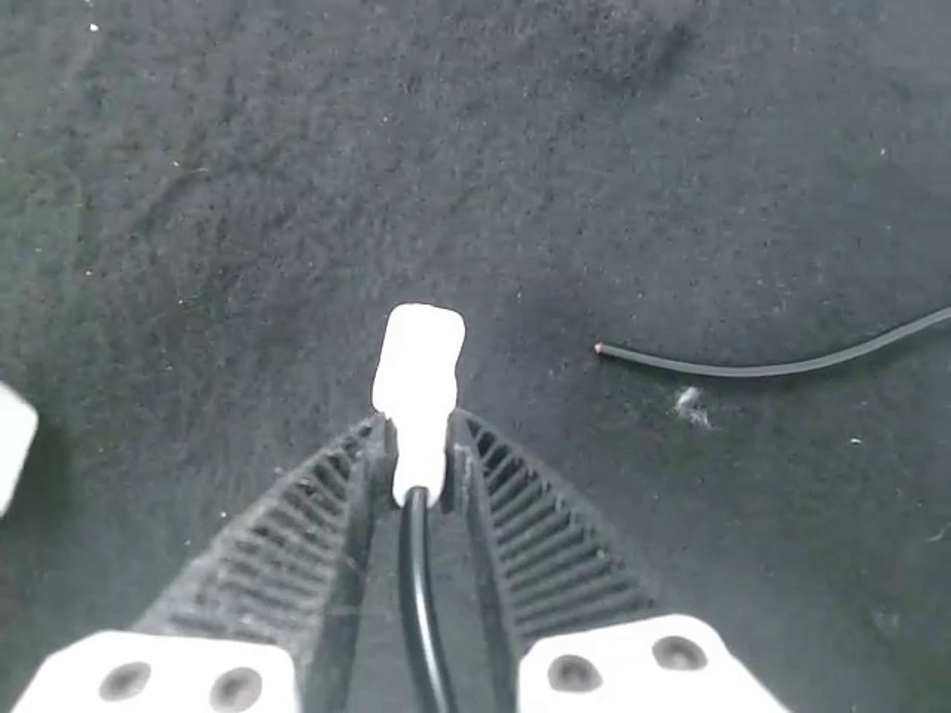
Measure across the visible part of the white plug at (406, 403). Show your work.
Physical size: about 1.7 cm
Opposite edges: (372, 398), (451, 410)
Size in the image = sqrt((451 - 372)^2 + (410 - 398)^2) = 80 px
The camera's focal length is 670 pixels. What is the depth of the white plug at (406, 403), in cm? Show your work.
Depth = focal length * physical size / size in the image = 670 * 1.7 / 80 = 14.2 cm
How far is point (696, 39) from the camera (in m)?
0.187
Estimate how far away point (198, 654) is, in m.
0.074
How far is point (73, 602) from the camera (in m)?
0.177
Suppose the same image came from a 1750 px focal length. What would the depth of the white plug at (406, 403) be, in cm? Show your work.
Depth = focal length * physical size / size in the image = 1750 * 1.7 / 80 = 37.2 cm
